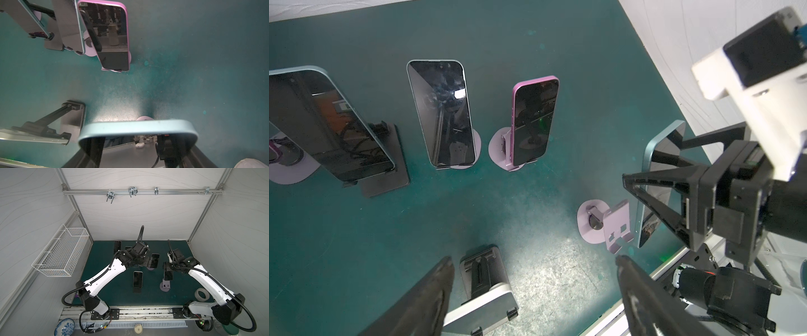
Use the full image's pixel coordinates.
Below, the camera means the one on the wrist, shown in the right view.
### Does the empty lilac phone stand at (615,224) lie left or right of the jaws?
right

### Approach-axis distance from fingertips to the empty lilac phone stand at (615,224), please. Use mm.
181

